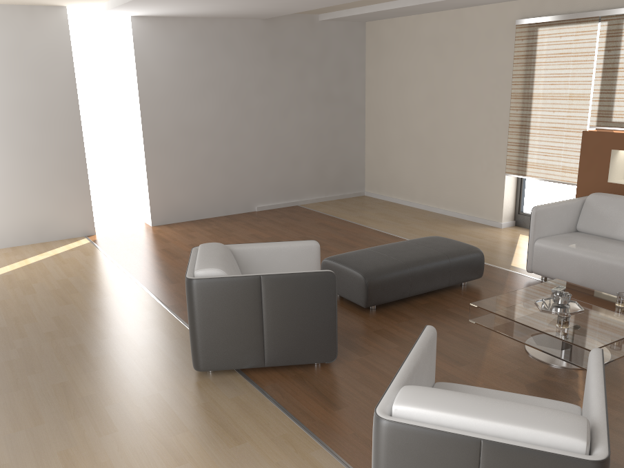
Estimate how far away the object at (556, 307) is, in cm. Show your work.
Edges: (535, 304), (583, 309)
Actual size ≈ 32.0 cm
Size in pixels = √((583 - 535)² + (309 - 304)²) = 48 px
Focal length ≈ 610 px
Distance from the camera = focal length × actual size / size in pixels = 610 × 32.0 / 48 = 406.7 cm
